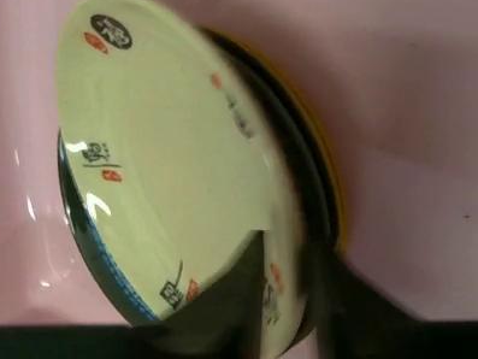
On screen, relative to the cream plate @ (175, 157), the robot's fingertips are lower.
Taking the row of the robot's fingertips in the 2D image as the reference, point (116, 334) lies below it.
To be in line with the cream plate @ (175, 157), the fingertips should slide 5.0 centimeters left.
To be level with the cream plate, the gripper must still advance 5.9 centimeters.
